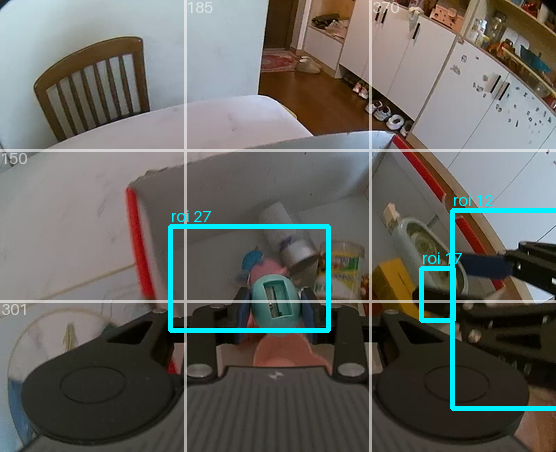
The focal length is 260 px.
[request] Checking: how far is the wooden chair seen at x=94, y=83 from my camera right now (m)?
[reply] I'd say 0.671 m.
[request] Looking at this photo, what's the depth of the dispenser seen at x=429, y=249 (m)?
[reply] The depth is 0.184 m.
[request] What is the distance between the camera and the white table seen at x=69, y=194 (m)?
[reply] Its depth is about 0.272 m.
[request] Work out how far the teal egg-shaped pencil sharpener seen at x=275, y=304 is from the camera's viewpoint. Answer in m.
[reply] 0.134 m.
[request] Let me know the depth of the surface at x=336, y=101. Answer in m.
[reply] 1.886 m or so.
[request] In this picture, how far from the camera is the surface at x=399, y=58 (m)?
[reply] Its depth is about 1.438 m.
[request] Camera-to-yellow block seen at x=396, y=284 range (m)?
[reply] The camera is 0.225 m from the yellow block seen at x=396, y=284.
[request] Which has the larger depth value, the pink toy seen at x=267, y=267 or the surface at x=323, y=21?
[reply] I think the surface at x=323, y=21.
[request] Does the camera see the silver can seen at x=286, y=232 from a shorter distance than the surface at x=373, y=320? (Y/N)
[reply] N.
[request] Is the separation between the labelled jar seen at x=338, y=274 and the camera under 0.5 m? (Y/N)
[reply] Y.
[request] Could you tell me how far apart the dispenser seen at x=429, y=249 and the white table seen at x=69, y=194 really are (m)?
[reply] Looks like 0.424 m.
